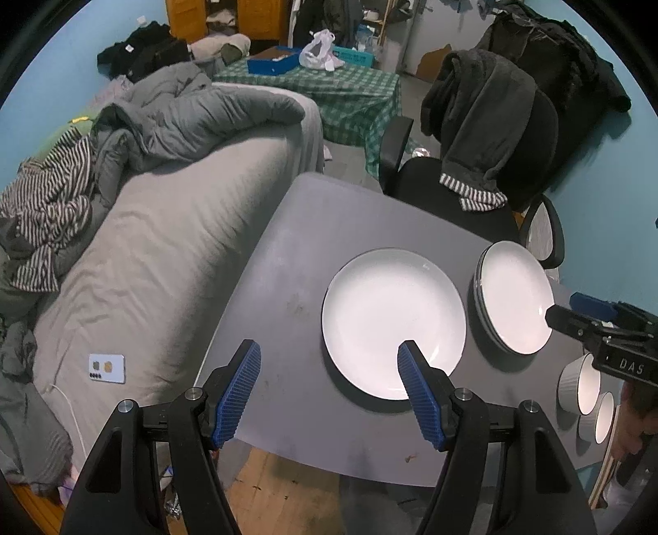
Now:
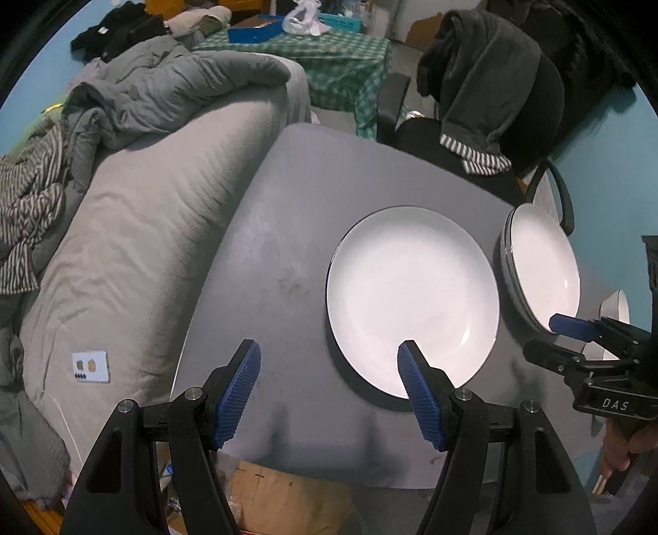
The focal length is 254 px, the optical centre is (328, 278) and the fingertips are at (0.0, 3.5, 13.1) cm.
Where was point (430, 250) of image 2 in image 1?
[409, 284]
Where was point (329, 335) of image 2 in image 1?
[324, 349]
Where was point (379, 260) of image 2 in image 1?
[367, 289]
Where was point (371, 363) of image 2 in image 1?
[360, 372]
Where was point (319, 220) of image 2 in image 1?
[321, 257]
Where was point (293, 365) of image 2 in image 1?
[295, 372]
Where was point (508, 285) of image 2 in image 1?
[477, 314]
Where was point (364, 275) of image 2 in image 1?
[355, 301]
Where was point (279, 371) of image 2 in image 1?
[282, 375]
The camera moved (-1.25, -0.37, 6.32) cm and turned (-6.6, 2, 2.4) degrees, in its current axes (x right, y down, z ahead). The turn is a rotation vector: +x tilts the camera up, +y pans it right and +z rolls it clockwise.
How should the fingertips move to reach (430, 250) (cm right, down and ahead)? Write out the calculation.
Same point in image 1: (409, 284)
Lens distortion: too large to triangulate
Estimated depth ≈ 23.5 cm
Right of the camera ≈ 10.1 cm
Down from the camera ≈ -2.7 cm
From the fingertips = (right, down, depth) - fingertips = (10.1, -2.7, 23.5) - (0.0, 3.5, 13.1) = (10.1, -6.2, 10.4) cm
Between the fingers? no
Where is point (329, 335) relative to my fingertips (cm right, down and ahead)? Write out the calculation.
Same point in image 1: (324, 349)
Lens distortion: small
Corrected for the turn = (324, 349) rotated by (6.6, -2, -2.4) degrees = (318, 319)
Disparity in y = 319 - 335 = -16 px
Pixels from centre = 319 - 278 = 41 px
Depth = (focal length * move down - pixels from centre * move ahead) / disparity = (254 * (-0.37) - 41 * 6.32) / (-16) = (-93.98 - 259.12) / (-16) = -353.1 / (-16) = 22.1 cm
Right of the camera ≈ 0.2 cm
Down from the camera ≈ 5.1 cm
From the fingertips = (right, down, depth) - fingertips = (0.2, 5.1, 22.1) - (0.0, 3.5, 13.1) = (0.2, 1.6, 9.0) cm
Between the fingers? no
